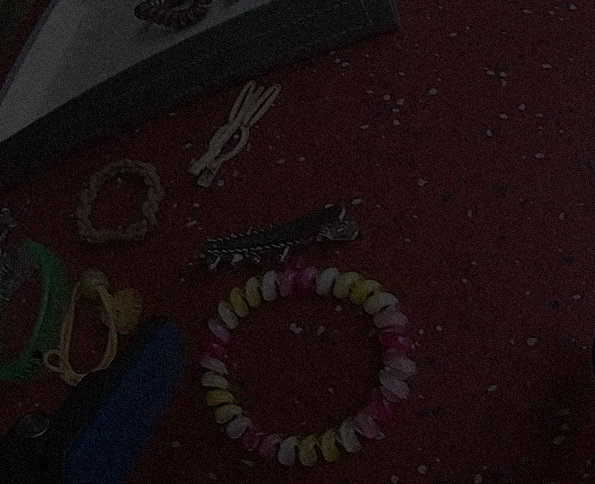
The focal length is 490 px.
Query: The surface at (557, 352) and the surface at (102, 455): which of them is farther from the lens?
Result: surface at (557, 352)
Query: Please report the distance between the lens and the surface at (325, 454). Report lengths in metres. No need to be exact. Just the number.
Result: 0.13
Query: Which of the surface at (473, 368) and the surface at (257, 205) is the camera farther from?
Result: surface at (257, 205)
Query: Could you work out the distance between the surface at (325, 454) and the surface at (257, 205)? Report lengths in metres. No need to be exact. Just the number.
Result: 0.10
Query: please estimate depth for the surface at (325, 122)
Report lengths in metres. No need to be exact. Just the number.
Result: 0.19
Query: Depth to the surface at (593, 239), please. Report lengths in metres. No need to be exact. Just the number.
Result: 0.12
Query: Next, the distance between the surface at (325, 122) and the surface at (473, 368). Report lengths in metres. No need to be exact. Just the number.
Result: 0.11
